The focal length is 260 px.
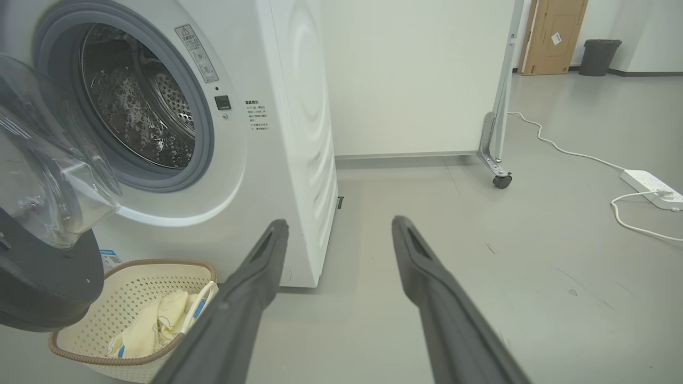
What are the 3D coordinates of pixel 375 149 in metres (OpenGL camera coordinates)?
(0.149, 0.173, -1.105)

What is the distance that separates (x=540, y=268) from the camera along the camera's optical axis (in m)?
0.650

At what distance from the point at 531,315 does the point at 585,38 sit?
3.269 meters

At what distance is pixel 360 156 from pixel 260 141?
74.0 centimetres

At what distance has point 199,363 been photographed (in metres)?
0.057

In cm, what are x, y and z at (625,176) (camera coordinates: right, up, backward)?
(104.8, 5.6, -93.0)

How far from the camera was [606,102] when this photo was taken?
1688 mm

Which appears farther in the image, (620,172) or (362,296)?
(620,172)

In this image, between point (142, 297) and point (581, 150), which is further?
point (581, 150)

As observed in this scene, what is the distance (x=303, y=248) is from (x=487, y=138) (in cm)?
88.3

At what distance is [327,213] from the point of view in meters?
0.761

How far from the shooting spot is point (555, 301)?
0.568m

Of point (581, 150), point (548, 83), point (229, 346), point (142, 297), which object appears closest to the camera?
point (229, 346)

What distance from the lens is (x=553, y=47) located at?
2.389m

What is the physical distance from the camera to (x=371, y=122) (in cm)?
104.4

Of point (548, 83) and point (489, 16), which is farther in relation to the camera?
point (548, 83)

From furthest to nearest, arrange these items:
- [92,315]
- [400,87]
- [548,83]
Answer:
[548,83]
[400,87]
[92,315]

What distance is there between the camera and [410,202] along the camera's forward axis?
938mm

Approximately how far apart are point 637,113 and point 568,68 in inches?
53.54

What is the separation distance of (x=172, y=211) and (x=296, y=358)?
39.8 centimetres

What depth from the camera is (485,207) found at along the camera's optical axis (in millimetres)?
873

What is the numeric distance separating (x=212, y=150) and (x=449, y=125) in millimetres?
877

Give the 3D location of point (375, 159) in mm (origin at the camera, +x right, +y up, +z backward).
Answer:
(169, 150, -1250)
